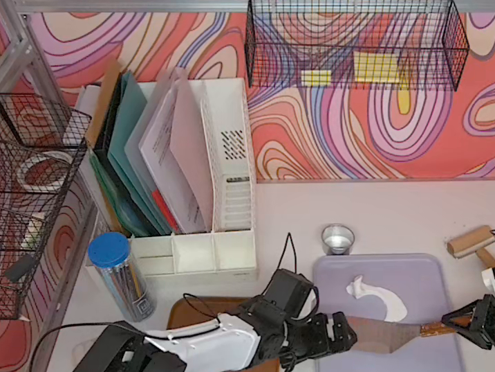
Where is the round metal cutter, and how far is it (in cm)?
(337, 237), 111.2 cm
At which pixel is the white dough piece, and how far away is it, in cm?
(392, 310), 99.2 cm
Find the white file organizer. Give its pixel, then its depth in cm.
(226, 251), 105.4 cm
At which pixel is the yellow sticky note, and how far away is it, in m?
(368, 66), 0.917 m
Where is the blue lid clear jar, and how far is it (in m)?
(124, 280), 0.893 m
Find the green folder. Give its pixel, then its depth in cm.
(142, 217), 97.4 cm
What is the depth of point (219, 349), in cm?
59.1
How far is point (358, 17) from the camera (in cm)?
96.5
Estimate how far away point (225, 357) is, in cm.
61.1
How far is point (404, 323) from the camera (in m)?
0.98
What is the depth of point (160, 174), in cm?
92.7
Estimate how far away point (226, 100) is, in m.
1.07
